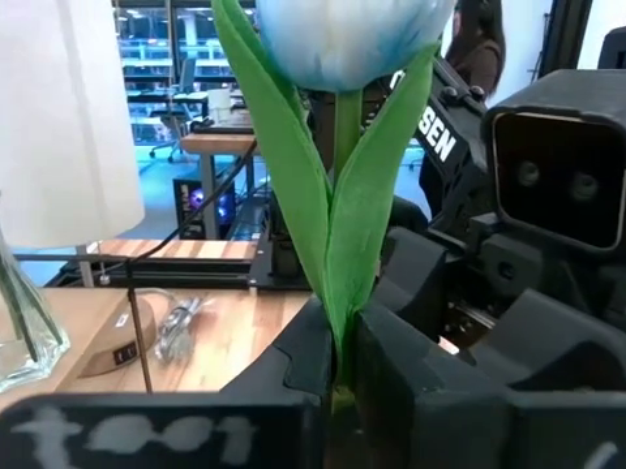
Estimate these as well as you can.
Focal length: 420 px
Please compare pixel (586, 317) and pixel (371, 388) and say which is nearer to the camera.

Pixel (371, 388).

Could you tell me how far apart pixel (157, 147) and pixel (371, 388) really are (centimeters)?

390.1 centimeters.

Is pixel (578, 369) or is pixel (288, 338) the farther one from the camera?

Pixel (578, 369).

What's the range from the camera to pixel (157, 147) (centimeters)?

364.7 centimeters.

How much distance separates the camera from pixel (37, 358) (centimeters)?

28.4 centimeters.

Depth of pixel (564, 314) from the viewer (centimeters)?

11.2 centimeters.

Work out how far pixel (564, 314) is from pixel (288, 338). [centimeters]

7.8 centimeters.

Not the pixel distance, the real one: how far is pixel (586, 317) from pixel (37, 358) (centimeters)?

32.1 centimeters.

